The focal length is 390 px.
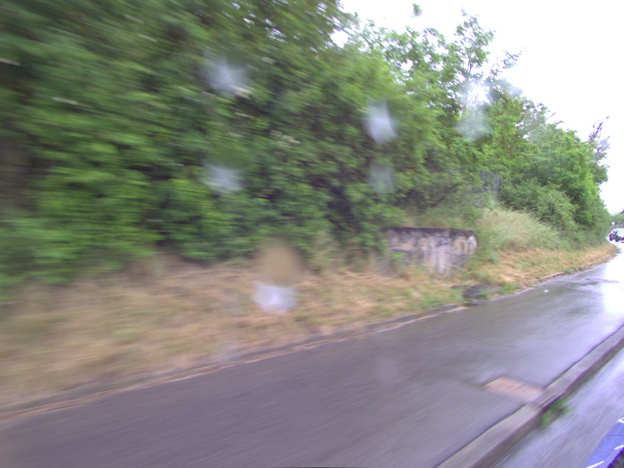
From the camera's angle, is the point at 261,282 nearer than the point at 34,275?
No

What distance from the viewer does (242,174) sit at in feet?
20.1

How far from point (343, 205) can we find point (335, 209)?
21 centimetres

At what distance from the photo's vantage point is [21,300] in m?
3.54

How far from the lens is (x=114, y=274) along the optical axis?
4138 millimetres

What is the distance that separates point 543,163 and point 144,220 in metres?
19.9

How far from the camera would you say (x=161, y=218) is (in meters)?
4.60

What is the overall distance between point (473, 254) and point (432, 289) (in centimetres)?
333

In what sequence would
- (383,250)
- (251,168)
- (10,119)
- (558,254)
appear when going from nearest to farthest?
1. (10,119)
2. (251,168)
3. (383,250)
4. (558,254)

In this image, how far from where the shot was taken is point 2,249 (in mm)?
3498

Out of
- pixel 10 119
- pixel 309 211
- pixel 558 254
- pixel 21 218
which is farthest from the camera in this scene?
pixel 558 254

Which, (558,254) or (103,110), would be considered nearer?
(103,110)

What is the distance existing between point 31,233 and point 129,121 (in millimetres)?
1392

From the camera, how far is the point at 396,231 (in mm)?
7639

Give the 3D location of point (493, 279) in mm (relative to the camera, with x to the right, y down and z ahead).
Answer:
(4143, 1007, 8745)

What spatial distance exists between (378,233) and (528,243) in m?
7.55

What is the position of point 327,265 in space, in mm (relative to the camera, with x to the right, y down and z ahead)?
(248, 488, 6322)

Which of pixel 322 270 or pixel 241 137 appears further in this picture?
pixel 322 270

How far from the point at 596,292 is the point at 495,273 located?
6.66 feet

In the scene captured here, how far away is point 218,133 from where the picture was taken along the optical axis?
4780 millimetres

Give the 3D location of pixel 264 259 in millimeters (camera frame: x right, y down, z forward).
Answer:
(-659, 334, 5375)

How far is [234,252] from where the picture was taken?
5.06m

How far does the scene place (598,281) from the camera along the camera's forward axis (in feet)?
32.2
